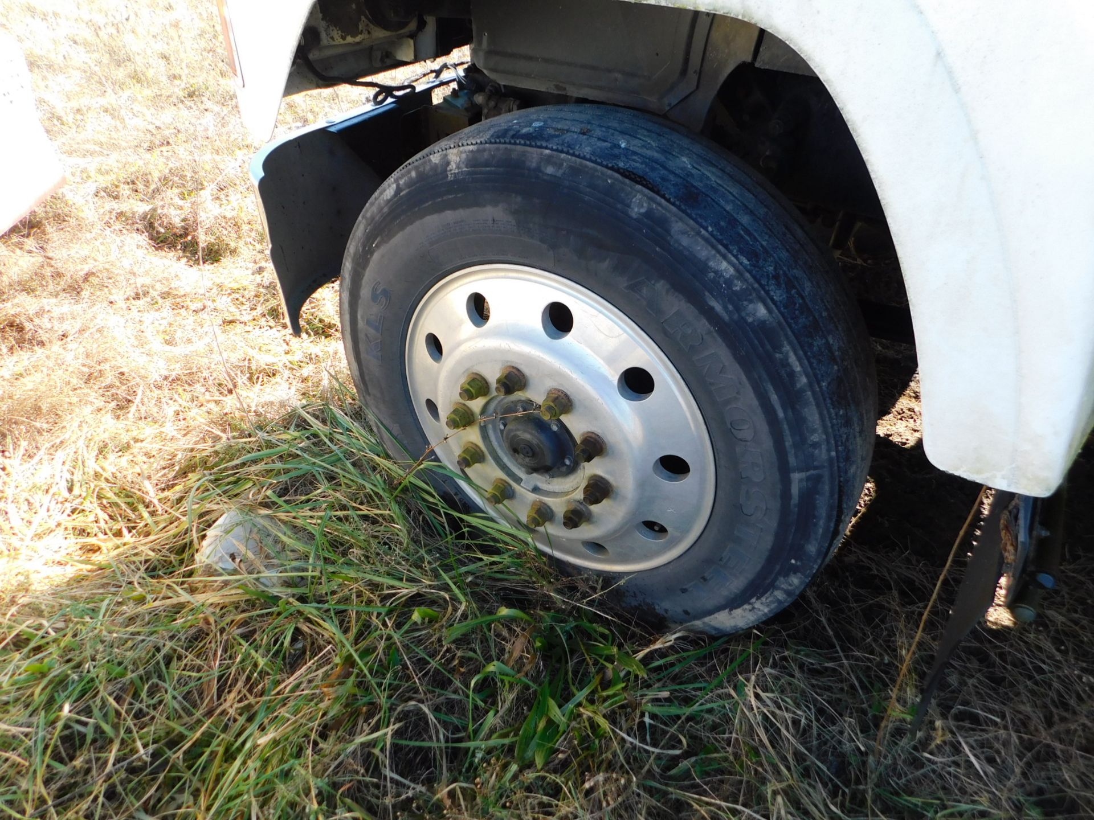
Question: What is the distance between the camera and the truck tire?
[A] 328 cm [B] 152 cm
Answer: B

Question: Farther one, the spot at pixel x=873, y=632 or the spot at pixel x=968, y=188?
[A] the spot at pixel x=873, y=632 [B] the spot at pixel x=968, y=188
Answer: A

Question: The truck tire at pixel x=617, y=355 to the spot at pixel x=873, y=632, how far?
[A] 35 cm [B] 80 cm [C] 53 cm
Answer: B

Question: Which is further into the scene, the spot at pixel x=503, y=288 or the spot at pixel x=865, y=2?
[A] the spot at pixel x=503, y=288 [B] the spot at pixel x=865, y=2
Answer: A

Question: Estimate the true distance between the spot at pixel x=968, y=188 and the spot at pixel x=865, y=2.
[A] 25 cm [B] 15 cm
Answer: A

